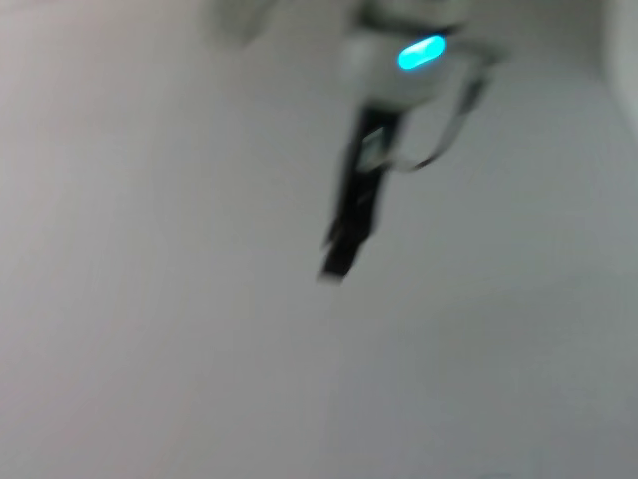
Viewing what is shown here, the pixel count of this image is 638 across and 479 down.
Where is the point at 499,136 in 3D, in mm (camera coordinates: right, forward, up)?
(147, 500, 84)

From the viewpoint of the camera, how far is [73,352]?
1.523 ft

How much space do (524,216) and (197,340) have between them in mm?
272

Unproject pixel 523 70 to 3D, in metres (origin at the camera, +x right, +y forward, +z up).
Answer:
(0.170, 0.512, 0.140)

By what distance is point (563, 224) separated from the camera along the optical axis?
0.480 meters

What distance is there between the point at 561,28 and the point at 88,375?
47.3cm

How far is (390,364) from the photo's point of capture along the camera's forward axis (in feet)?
1.498

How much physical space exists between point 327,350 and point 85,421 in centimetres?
18.4

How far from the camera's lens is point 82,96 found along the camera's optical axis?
1.766 ft

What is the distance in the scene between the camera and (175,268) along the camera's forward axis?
484mm

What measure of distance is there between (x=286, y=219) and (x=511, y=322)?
0.191m

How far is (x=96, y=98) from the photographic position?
21.13 inches

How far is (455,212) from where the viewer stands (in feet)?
1.607

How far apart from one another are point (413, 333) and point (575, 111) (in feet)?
0.739

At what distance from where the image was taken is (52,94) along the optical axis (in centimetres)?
54.0

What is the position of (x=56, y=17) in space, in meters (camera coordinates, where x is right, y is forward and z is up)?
(-0.239, 0.559, 0.203)

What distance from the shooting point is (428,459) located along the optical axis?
43.6 cm

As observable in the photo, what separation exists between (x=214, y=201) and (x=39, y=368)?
183 mm
